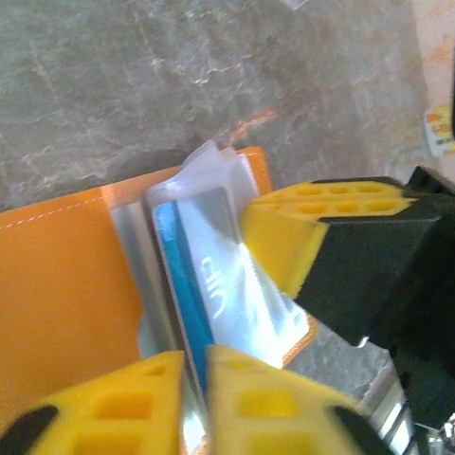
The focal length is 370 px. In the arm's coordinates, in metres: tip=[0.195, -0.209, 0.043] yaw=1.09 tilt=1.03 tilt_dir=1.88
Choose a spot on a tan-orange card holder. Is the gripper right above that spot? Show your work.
Tan-orange card holder: at (17, 284)
Where the gripper would land: (117, 356)
Gap right in the image ≈ -0.033 m
Gap up in the image ≈ 0.021 m
Image right, in the arm's axes = (cos(yaw), sin(yaw)) = (cos(1.09), sin(1.09)) = (0.462, 0.887)
Image up, in the arm's axes = (-sin(yaw), cos(yaw)) = (-0.887, 0.462)
Move = gap right · image right + gap up · image up = -0.033 · (0.462, 0.887) + 0.021 · (-0.887, 0.462) = (-0.034, -0.020) m
New position = tip + move = (0.195, -0.209) + (-0.034, -0.020) = (0.161, -0.229) m
Distance to move = √((-0.034)² + (-0.020)²) = 0.039 m
Lined up (within 0.02 m)? 0.039 ≥ 0.02, so no
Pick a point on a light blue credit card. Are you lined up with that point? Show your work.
Light blue credit card: at (221, 275)
Where the gripper would land: (117, 356)
Gap right in the image ≈ 0.036 m
Gap up in the image ≈ 0.027 m
Image right, in the arm's axes = (cos(yaw), sin(yaw)) = (cos(1.09), sin(1.09)) = (0.462, 0.887)
Image up, in the arm's axes = (-sin(yaw), cos(yaw)) = (-0.887, 0.462)
Move = gap right · image right + gap up · image up = 0.036 · (0.462, 0.887) + 0.027 · (-0.887, 0.462) = (-0.007, 0.044) m
New position = tip + move = (0.195, -0.209) + (-0.007, 0.044) = (0.188, -0.165) m
Distance to move = √((-0.007)² + 0.044²) = 0.045 m
Lined up (within 0.02 m)? 0.045 ≥ 0.02, so no
